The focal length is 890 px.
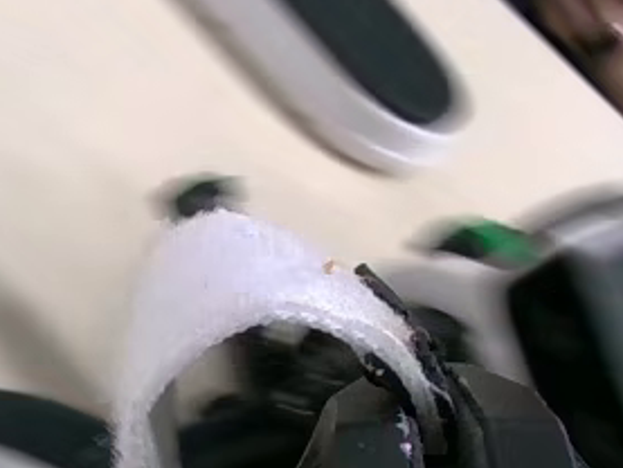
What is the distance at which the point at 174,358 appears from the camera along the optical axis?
7.6 cm

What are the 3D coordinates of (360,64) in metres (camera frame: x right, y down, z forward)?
(0.018, -0.061, 0.331)

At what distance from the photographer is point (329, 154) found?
330 mm

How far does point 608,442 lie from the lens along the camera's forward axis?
132 millimetres

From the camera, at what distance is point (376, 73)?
0.33 metres

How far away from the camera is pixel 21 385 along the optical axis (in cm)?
19.2

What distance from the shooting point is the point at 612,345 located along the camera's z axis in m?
0.13

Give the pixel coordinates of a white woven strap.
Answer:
[214,273]

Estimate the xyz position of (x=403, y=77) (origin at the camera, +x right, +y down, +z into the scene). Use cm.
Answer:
(3.6, -5.9, 34.5)

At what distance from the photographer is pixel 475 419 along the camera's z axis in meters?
0.08

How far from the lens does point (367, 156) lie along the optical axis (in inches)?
12.95

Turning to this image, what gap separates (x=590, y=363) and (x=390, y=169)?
0.20 meters
